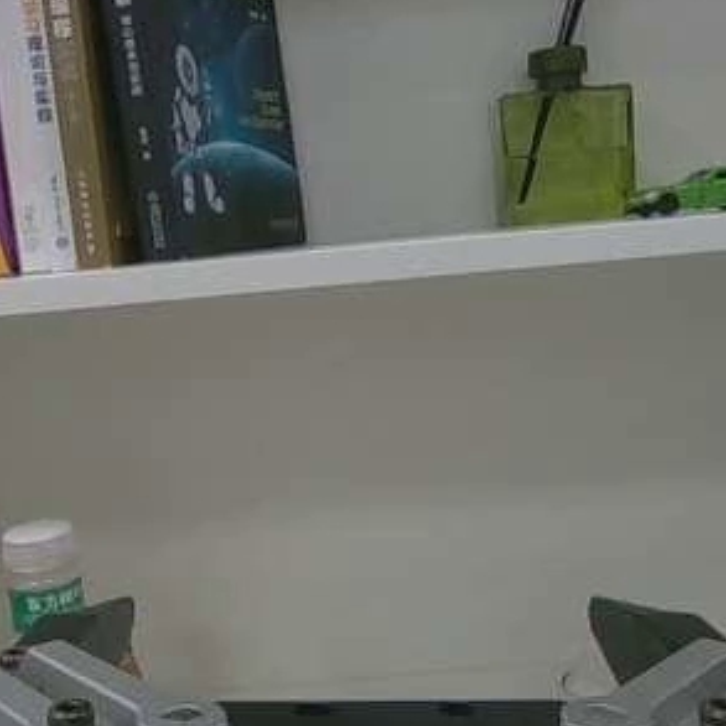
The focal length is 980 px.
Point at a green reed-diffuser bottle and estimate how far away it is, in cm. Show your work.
Pixel: (566, 149)
Edges: (501, 135), (633, 135)
Size in the image = 633 − 501 = 132 px
True size ≈ 8.8 cm
Distance = focal length × true size ÷ size in the image = 980 × 8.8 ÷ 132 = 65.3 cm
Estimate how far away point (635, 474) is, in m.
0.738
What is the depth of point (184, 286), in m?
0.429
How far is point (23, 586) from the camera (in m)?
0.471
